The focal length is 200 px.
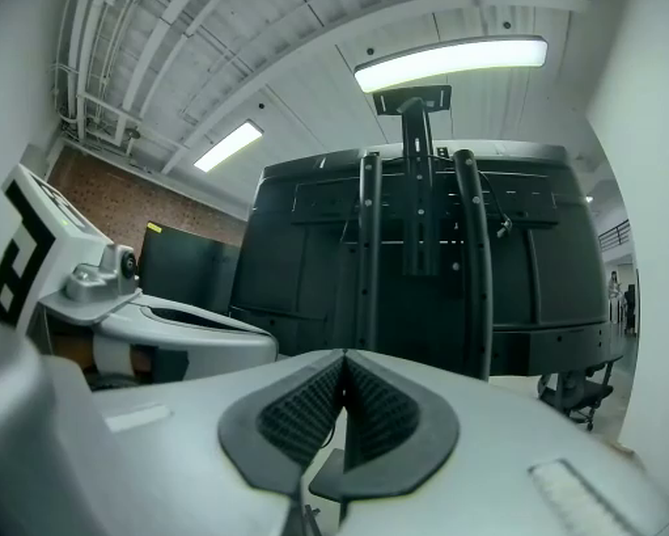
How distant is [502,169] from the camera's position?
408mm

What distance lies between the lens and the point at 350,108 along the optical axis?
149.2 cm

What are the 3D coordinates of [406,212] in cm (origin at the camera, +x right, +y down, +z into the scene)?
(15.6, -11.9, 40.0)

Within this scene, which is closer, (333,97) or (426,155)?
(426,155)

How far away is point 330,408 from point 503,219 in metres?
0.458

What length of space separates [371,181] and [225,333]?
0.390 metres

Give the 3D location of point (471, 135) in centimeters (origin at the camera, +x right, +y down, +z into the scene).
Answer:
(141.6, -136.5, 152.0)

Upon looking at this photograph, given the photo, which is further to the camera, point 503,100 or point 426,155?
point 503,100

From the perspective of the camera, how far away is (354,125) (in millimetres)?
1692

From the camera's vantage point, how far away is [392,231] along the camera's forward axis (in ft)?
1.432

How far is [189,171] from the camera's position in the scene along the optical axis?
2.516 meters

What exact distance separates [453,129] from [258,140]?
7.032 feet

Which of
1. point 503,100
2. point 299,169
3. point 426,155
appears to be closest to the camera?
point 426,155

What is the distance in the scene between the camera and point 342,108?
150.1 centimetres

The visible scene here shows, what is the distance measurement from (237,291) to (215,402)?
66.2 centimetres

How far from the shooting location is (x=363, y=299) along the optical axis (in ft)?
1.175

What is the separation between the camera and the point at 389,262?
0.443 m

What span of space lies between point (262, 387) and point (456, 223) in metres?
0.439

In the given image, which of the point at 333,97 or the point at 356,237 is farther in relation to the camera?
the point at 333,97

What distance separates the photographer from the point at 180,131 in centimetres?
175.2

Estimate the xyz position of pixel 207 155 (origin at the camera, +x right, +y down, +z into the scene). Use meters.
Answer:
(-1.434, -1.226, 1.808)

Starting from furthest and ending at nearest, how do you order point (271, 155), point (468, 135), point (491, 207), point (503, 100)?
point (271, 155)
point (468, 135)
point (503, 100)
point (491, 207)

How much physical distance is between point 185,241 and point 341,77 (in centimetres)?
165.4
